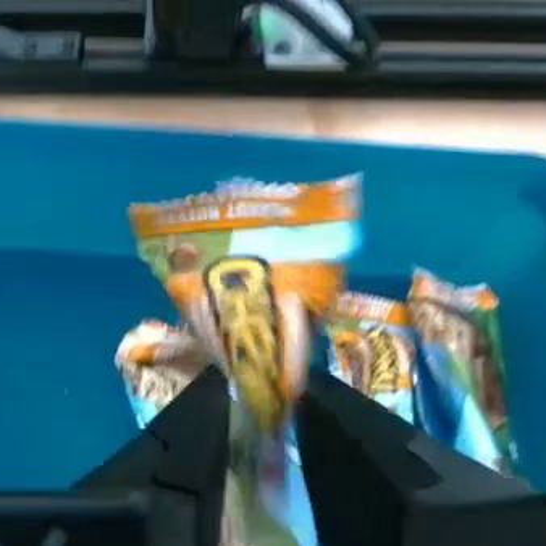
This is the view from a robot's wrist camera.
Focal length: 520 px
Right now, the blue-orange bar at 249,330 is 0.01 m from the gripper tips.
